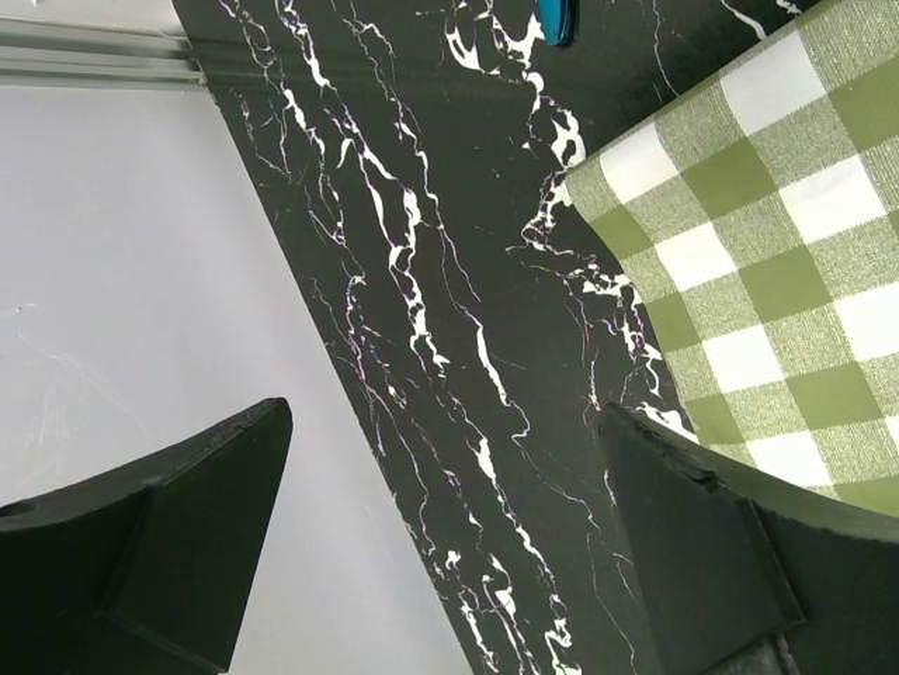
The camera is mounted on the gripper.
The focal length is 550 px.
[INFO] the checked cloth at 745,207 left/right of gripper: right
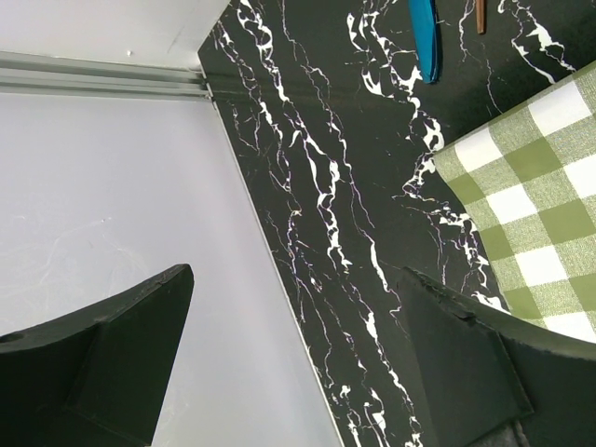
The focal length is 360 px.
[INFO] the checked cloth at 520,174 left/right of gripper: right
